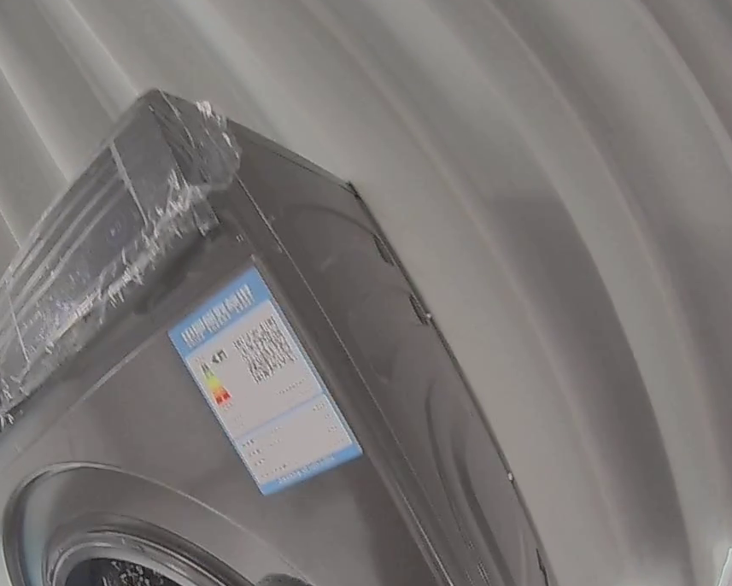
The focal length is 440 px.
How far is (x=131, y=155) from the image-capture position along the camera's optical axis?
0.230 metres

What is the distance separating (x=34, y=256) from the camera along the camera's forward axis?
0.258m

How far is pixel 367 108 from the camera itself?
2.137 feet

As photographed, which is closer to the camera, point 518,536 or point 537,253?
point 518,536

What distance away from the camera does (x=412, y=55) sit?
0.624 meters

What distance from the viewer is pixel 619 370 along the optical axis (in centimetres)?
57.7

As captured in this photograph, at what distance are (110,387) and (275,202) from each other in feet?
0.512

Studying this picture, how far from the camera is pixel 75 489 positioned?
0.904 ft

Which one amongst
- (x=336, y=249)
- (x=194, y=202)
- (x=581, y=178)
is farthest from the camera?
(x=581, y=178)

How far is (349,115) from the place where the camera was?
63.8cm

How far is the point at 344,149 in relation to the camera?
62.1cm

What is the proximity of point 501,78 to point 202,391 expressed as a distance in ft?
1.820

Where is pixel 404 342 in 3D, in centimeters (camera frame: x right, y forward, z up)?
(3.2, 37.0, -3.9)

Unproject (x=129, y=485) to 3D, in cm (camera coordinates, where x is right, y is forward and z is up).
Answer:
(-16.2, 25.6, -12.8)

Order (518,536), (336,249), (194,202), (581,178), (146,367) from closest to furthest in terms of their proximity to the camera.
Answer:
(194,202), (146,367), (336,249), (518,536), (581,178)

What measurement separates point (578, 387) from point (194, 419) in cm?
57.9

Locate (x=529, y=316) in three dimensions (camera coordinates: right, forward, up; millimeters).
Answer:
(237, 650, -26)

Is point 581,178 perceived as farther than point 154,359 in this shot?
Yes

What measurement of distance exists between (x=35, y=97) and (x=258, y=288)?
3.027 ft

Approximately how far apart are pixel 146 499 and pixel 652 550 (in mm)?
757

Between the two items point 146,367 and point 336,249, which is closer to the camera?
point 146,367

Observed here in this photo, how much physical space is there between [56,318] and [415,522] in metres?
0.252

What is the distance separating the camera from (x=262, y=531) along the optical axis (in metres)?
0.229
